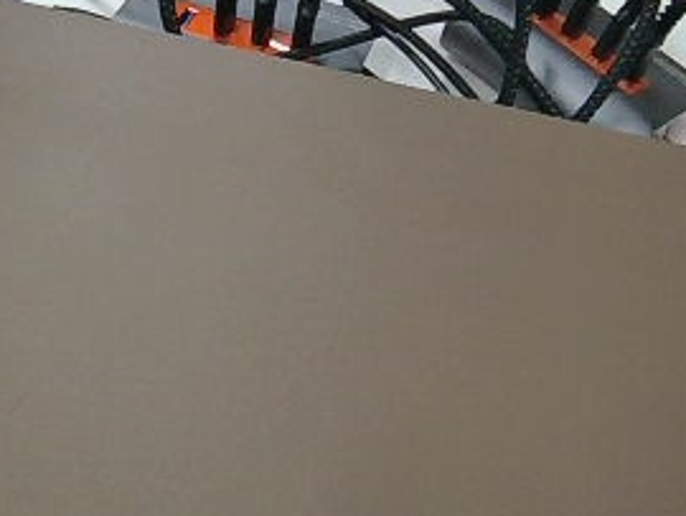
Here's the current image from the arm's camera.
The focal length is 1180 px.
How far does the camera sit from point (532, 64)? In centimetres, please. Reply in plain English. Point (532, 64) has a depth from the camera of 45.2 cm.
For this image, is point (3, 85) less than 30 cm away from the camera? No
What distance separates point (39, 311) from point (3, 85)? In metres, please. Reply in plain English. The 3D distance between point (39, 311) and point (3, 85) comes to 0.081 m.
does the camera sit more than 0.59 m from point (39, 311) No
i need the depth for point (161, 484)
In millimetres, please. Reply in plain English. Point (161, 484) lies at roughly 293 mm from the camera.
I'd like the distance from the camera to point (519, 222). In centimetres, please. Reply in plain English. The range from the camera to point (519, 222) is 35.6 cm.
